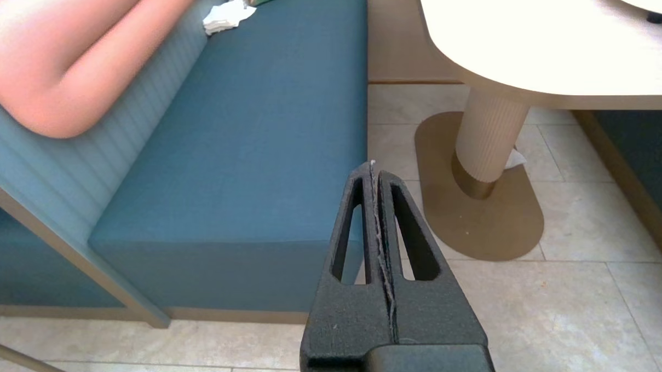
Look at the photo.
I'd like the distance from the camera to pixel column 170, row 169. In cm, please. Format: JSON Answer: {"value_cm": 73.0}
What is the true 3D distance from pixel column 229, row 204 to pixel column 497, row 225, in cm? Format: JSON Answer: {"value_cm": 88.9}
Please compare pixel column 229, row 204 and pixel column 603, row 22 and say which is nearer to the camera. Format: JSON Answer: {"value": "pixel column 603, row 22"}
